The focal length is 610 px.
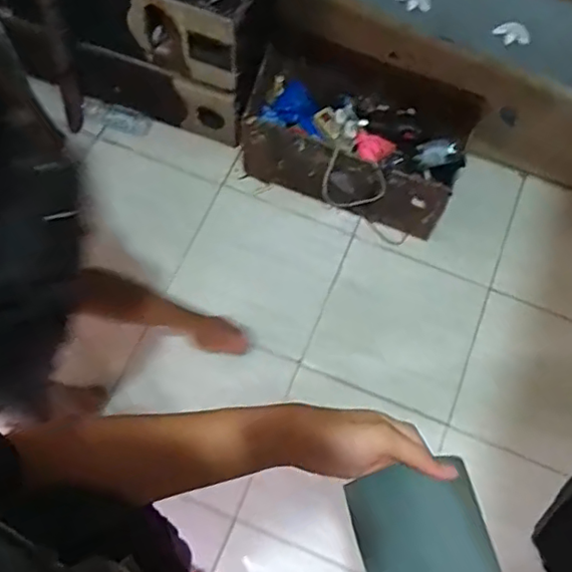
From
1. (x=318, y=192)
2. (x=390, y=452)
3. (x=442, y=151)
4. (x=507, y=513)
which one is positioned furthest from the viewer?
(x=318, y=192)

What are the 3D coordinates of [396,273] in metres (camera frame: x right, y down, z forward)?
(0.310, -0.035, 1.709)

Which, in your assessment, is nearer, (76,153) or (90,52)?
(90,52)

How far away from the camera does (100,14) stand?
1578 mm

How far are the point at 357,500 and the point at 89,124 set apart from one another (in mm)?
1648

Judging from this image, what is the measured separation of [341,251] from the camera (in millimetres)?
1719

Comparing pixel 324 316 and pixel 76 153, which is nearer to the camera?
pixel 324 316

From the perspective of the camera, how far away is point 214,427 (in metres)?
0.48

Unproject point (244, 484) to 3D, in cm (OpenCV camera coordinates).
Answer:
(-9.7, 46.0, 142.0)

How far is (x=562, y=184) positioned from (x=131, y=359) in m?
1.29

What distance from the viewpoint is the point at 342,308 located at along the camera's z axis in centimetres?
167.0

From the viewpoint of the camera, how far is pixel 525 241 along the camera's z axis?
5.768 feet

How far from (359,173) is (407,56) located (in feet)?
1.11

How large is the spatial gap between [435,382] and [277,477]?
0.49 meters

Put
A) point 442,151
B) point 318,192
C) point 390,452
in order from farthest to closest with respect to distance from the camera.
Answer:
point 318,192 > point 442,151 > point 390,452

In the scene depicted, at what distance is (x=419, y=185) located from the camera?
1.57 meters

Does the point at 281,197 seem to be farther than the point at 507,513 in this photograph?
Yes

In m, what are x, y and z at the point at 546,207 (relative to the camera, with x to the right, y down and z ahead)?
(0.754, -0.228, 1.770)

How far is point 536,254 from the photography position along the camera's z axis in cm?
177.8

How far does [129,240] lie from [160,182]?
0.645ft

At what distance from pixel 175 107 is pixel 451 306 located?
3.209 feet

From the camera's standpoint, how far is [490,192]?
1761 millimetres

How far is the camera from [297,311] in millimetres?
1667
